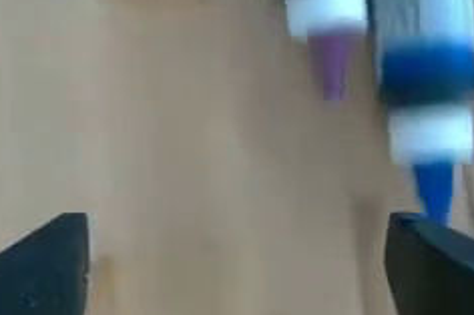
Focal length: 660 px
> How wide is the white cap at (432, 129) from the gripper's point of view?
Around 0.019 m.
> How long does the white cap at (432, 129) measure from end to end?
Around 0.029 m.
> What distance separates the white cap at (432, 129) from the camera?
Around 0.223 m.
